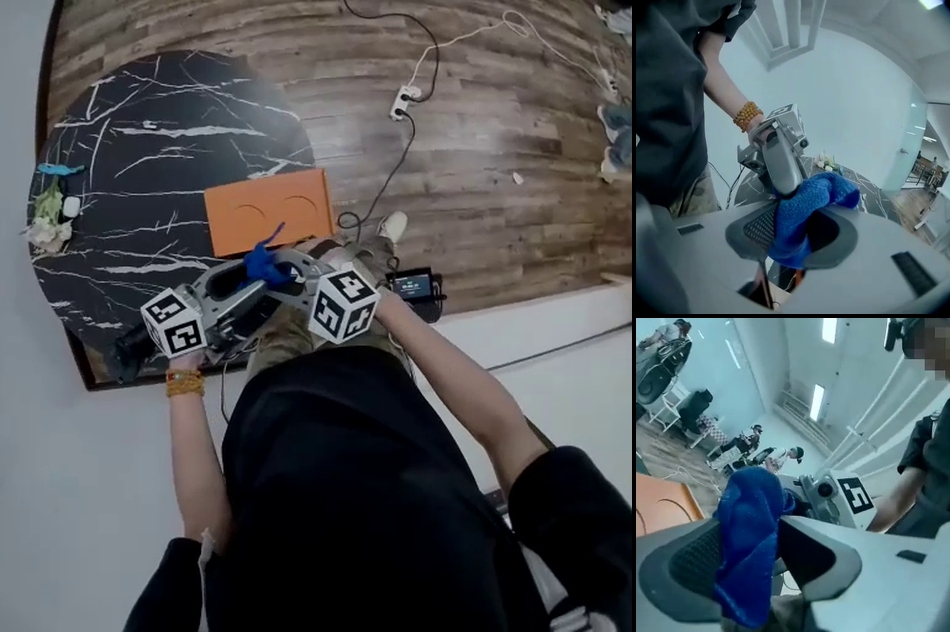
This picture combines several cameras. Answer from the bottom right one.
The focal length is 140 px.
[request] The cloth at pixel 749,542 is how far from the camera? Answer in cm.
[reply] 8.1
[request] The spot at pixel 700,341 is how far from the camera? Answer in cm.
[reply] 143.0
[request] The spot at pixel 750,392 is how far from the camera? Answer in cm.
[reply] 335.6
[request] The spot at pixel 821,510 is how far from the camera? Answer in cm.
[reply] 18.0
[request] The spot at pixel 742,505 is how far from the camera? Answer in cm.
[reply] 8.3
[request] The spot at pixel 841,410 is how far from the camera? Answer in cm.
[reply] 331.7
